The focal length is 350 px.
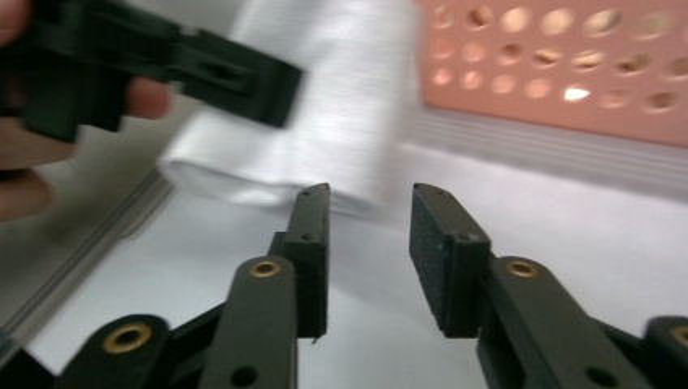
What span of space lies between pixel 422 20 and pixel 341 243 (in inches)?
4.22

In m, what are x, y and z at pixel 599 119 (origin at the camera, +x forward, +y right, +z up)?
(0.159, 0.116, 0.034)

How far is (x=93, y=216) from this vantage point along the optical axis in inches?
7.32

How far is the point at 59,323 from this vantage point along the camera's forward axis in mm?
150

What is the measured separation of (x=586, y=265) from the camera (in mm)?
128

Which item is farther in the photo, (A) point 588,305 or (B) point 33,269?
(B) point 33,269

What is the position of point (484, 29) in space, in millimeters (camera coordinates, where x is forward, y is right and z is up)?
(151, 61, 71)

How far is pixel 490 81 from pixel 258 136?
0.372 ft

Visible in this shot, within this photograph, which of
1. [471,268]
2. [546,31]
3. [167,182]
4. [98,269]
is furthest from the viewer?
[167,182]

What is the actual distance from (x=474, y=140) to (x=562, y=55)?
5.1 centimetres

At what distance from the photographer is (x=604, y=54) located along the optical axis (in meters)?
0.137

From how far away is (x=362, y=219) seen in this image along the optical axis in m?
0.158

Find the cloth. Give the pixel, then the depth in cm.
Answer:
(325, 122), 13.6 cm

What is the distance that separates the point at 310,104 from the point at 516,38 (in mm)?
92

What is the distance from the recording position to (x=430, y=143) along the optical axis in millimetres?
182

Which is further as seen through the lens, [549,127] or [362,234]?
[549,127]

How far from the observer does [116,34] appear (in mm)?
96

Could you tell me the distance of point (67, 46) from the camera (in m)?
0.091
